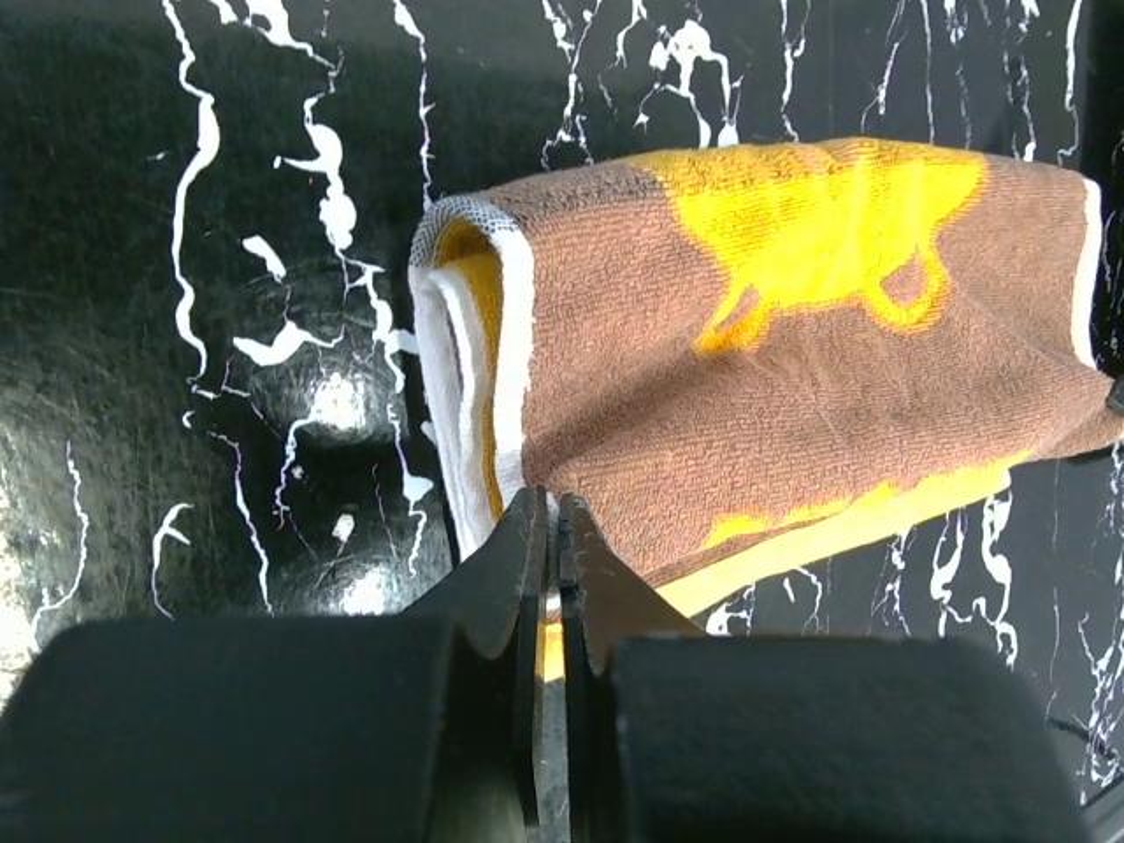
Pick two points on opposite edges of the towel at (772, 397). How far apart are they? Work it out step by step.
True span ≈ 12.3 cm
Edge pixels: (743, 147), (793, 565)
Span in pixels = √((793 - 743)² + (565 - 147)²) = 421 px
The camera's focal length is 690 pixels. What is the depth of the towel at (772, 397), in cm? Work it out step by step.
Distance = focal length × true span / span in pixels = 690 × 12.3 / 421 = 20.2 cm
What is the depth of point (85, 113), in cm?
13.8
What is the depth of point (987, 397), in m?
0.224
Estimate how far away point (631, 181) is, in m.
0.163
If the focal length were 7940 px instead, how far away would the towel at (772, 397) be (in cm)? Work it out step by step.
Distance = focal length × true span / span in pixels = 7940 × 12.3 / 421 = 232.0 cm
